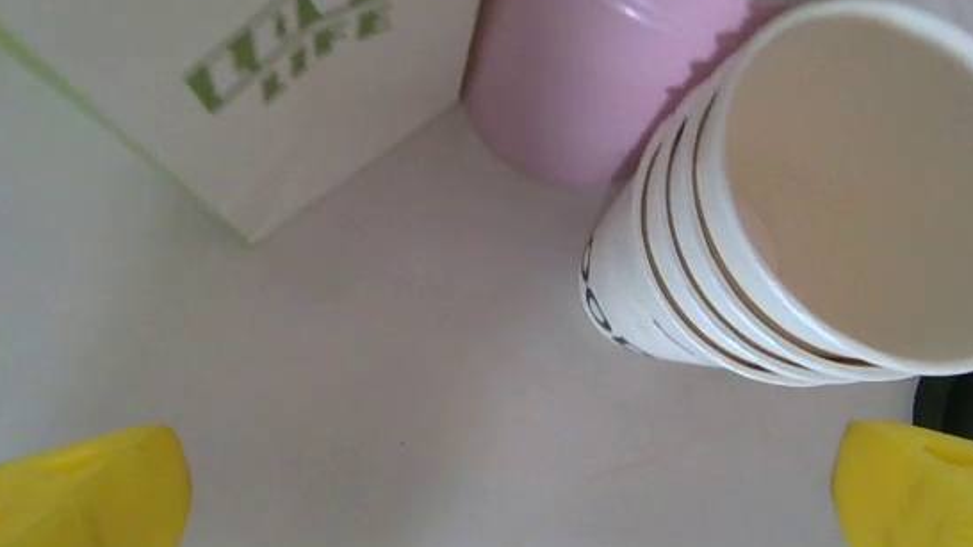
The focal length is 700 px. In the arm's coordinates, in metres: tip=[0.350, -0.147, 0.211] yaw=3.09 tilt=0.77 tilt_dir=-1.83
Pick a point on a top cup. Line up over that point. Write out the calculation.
Top cup: at (891, 159)
Spot straight below the gripper: (414, 429)
Error right in the picture ≈ 0.107 m
Error up in the picture ≈ 0.066 m
Picture right, in the arm's axes = (cos(yaw), sin(yaw)) = (cos(3.09), sin(3.09)) = (-0.999, 0.052)
Picture up, in the arm's axes = (-sin(yaw), cos(yaw)) = (-0.052, -0.999)
Move = error right × picture right + error up × picture up = 0.107 × (-0.999, 0.052) + 0.066 × (-0.052, -0.999) = (-0.110, -0.060) m
New position = tip + move = (0.350, -0.147) + (-0.110, -0.060) = (0.240, -0.207) m
Distance to move = √((-0.110)² + (-0.060)²) = 0.125 m
Lined up before moving (within 0.02 m)? 0.125 ≥ 0.02, so no
